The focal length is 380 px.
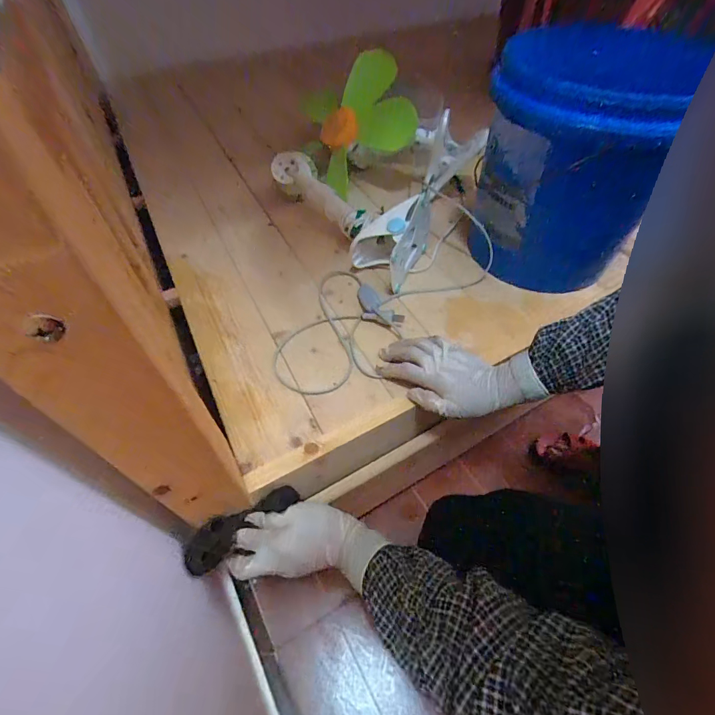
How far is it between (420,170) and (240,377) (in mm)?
588

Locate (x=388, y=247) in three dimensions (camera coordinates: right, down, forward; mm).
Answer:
(50, -178, 619)

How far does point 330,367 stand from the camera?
19.69 inches

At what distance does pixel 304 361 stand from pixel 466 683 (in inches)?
14.19

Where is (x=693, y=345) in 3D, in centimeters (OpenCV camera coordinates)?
(45.9, -1.7, 52.1)

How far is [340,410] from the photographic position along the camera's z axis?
1.508 feet

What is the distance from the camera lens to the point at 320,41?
57.6 centimetres

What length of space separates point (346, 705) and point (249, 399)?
422 millimetres

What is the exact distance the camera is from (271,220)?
27.87 inches

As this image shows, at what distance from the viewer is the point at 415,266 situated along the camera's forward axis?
638 millimetres

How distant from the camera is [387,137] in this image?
0.790 metres

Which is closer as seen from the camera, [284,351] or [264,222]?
[284,351]

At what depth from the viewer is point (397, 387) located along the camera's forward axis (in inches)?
19.05

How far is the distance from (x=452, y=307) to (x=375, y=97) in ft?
1.307

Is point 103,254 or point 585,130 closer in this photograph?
point 585,130

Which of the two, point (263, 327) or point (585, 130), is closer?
point (585, 130)

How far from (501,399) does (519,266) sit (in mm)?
256

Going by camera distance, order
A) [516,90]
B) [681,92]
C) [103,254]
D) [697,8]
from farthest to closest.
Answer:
[103,254] → [516,90] → [681,92] → [697,8]

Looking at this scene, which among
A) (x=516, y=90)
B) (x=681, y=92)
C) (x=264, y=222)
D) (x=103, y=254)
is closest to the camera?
(x=681, y=92)

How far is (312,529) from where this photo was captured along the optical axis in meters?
0.392

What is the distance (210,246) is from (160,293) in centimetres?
12.1

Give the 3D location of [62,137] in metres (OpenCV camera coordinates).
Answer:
(-0.570, -0.426, 0.737)

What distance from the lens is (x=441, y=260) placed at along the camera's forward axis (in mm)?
646
